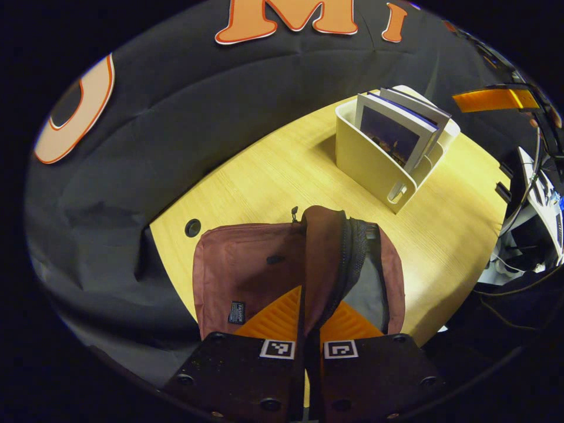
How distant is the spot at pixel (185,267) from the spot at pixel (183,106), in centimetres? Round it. 44 cm
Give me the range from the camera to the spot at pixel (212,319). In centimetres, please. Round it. 28 cm
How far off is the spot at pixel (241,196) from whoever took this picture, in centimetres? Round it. 49 cm
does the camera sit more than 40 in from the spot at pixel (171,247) No
